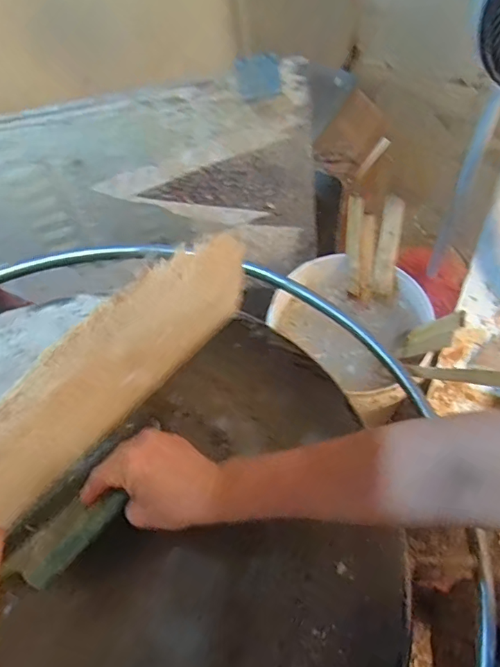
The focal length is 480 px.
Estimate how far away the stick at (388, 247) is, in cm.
85.2
